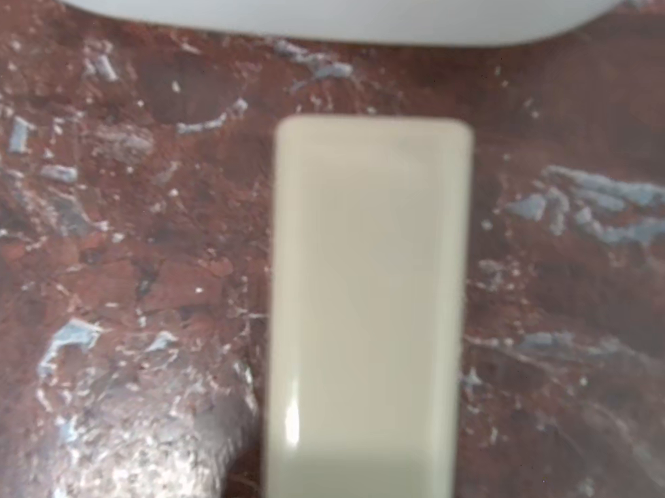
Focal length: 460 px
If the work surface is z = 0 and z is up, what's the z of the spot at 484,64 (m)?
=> 0.000
